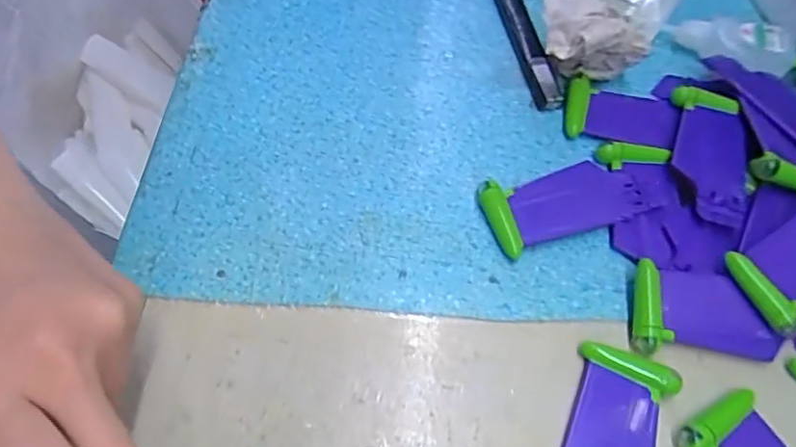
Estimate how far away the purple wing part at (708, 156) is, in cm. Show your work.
Edge pixels: (707, 89), (710, 224)
True span ≈ 7.3 cm
Span in the image = √((710 − 707)² + (224 − 89)²) = 135 px
Focal length ≈ 560 px
Depth = focal length × true span / span in the image = 560 × 7.3 / 135 = 30.3 cm
